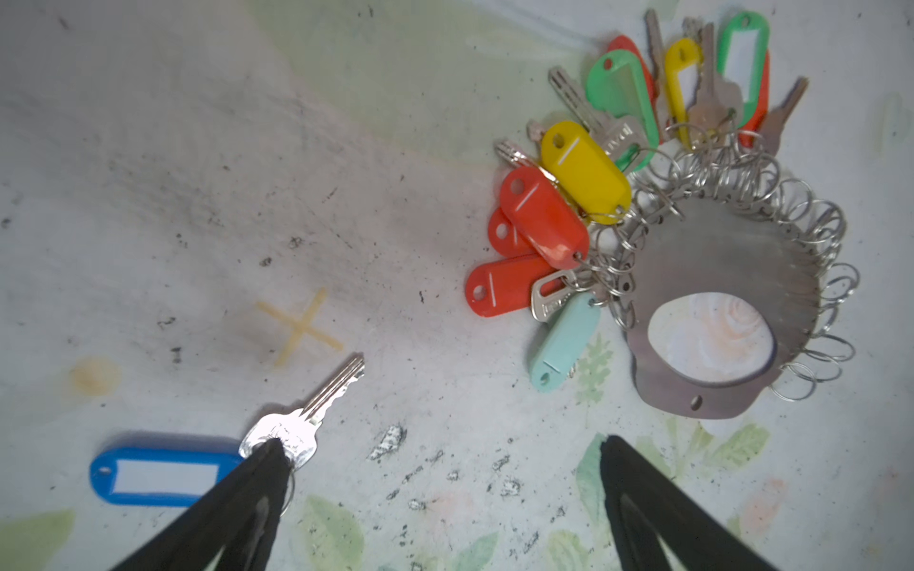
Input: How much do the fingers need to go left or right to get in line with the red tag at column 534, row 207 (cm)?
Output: 3.9 centimetres to the right
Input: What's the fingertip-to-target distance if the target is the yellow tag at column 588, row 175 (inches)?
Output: 4.7 inches
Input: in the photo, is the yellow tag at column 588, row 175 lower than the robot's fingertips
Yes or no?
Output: No
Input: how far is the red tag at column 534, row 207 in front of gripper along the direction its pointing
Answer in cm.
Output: 7.0 centimetres
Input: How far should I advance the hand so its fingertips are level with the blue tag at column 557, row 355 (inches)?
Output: 2.2 inches
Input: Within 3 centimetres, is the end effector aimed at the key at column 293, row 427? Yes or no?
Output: No
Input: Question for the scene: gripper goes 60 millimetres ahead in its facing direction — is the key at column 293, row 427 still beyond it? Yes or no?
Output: No
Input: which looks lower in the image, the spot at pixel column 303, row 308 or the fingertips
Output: The fingertips
